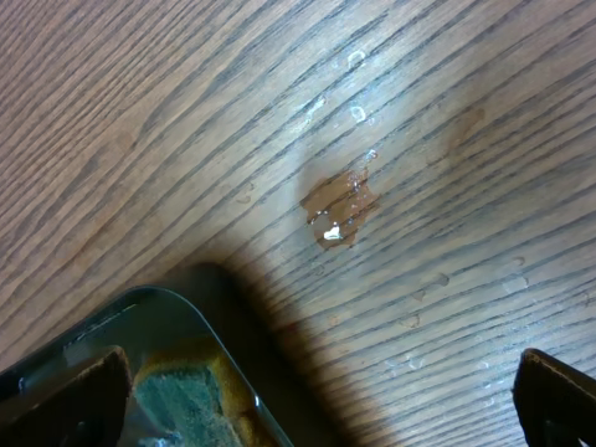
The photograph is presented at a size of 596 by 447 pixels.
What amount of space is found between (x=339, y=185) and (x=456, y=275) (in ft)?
0.211

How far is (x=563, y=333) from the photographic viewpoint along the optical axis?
0.548 feet

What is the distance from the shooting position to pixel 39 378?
10.22 inches

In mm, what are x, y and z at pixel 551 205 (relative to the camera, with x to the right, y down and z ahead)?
(101, -7, 154)

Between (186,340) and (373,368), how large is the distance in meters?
0.098

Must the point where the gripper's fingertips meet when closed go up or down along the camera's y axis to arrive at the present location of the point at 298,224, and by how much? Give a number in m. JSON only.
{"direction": "up", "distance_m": 0.034}

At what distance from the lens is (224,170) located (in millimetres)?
188

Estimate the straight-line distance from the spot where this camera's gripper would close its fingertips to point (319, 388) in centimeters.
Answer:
12.5

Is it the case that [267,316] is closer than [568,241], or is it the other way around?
[568,241]

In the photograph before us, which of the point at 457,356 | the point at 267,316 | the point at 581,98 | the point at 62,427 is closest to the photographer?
the point at 62,427

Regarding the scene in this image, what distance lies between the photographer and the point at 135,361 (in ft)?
0.761

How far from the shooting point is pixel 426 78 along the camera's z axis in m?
0.154

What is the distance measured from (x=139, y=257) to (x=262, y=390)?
0.096 metres

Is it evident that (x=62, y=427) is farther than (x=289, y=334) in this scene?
No

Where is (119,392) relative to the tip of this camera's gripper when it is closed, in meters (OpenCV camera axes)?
(-0.046, 0.004, 0.000)

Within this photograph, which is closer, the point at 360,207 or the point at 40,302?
the point at 360,207

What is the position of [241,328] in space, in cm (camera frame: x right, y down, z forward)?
(-2.5, 4.8, 18.5)

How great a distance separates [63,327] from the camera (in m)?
0.245

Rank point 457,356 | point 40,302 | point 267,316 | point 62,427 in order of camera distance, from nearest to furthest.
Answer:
point 62,427 → point 457,356 → point 267,316 → point 40,302

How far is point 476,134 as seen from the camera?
6.10 inches

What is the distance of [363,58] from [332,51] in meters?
0.013

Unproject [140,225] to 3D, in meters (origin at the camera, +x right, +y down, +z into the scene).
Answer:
(-0.080, 0.001, 0.210)

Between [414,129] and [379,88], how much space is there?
22 millimetres

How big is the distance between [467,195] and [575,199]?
0.134ft

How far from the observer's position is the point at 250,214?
0.191 meters

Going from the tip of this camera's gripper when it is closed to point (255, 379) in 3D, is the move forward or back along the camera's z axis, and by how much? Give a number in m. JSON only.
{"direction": "forward", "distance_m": 0.077}

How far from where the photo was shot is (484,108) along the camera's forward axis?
0.151 meters
